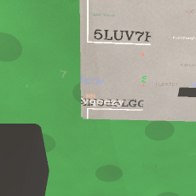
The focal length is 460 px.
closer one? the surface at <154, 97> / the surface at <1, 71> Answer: the surface at <154, 97>
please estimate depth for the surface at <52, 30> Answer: 22.0 cm
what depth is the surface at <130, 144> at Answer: 27.4 cm
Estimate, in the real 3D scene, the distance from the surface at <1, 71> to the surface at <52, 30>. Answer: 3.7 cm
